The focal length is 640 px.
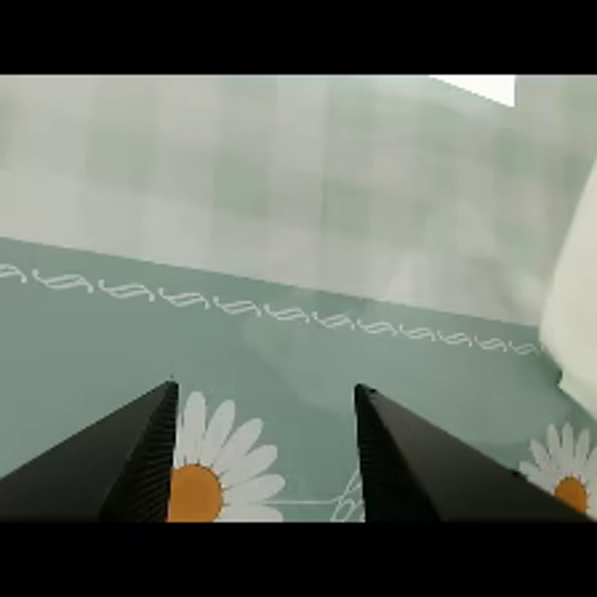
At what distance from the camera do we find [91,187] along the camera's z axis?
0.364 metres

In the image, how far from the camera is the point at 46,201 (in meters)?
0.352

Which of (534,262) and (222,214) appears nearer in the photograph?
(222,214)

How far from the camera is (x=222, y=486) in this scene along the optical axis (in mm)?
377

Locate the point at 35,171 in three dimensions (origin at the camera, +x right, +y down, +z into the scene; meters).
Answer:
(-0.133, -0.075, 0.352)

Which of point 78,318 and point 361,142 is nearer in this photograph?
point 78,318

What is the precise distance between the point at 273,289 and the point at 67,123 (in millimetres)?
155

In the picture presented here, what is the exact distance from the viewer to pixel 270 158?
0.417 meters

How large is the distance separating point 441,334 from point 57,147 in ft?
0.934

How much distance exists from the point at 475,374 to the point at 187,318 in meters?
0.224

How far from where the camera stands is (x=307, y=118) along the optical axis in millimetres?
434

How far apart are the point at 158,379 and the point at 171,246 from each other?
79 millimetres

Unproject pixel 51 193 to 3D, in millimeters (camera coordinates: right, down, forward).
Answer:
(-125, -64, 354)

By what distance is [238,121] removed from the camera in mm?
410

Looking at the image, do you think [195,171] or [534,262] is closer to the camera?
[195,171]

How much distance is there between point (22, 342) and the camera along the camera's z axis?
1.110 feet

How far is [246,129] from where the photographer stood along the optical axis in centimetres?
41.2

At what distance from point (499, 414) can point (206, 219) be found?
10.34 inches

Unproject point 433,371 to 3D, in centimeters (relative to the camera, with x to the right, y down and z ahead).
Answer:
(11.0, 4.5, 45.6)

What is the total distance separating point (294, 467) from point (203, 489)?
0.197 ft

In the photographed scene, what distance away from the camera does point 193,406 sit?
375 millimetres
